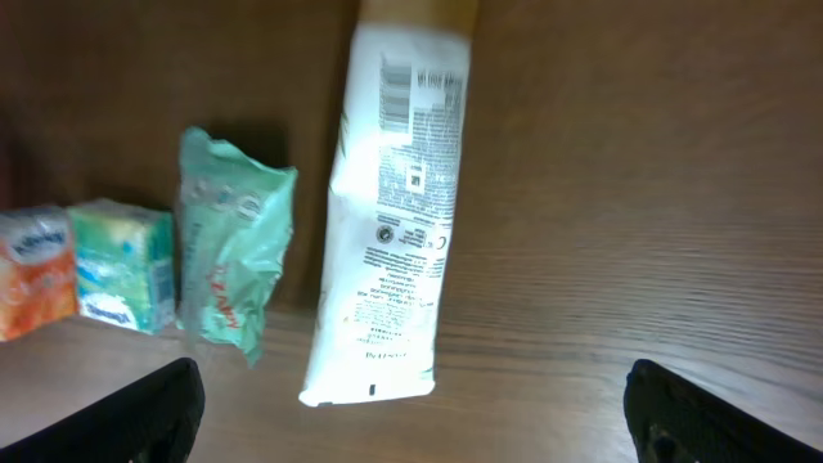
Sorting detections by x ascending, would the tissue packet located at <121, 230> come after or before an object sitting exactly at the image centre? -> Before
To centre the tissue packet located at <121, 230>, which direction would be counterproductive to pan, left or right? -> Right
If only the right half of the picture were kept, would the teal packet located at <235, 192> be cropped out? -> Yes
